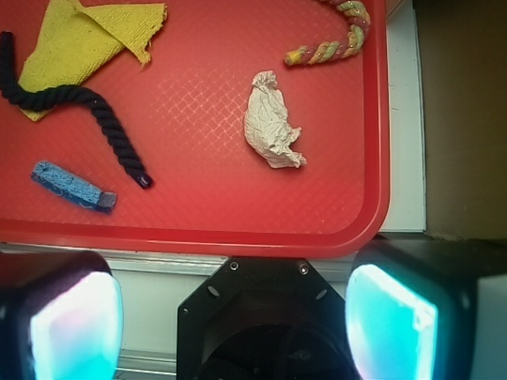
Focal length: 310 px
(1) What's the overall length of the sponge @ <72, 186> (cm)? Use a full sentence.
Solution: The real-world length of the sponge @ <72, 186> comes to approximately 7 cm.
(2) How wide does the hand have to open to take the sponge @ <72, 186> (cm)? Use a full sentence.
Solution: Edge to edge, the sponge @ <72, 186> spans 2 cm.
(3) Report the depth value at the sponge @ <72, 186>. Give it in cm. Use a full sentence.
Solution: The sponge @ <72, 186> has a depth from the camera of 26 cm.
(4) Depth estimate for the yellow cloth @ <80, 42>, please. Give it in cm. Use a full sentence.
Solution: From the lens, the yellow cloth @ <80, 42> is about 28 cm away.
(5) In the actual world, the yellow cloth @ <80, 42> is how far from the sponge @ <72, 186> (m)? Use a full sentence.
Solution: Going straight from the yellow cloth @ <80, 42> to the sponge @ <72, 186> covers 0.13 m.
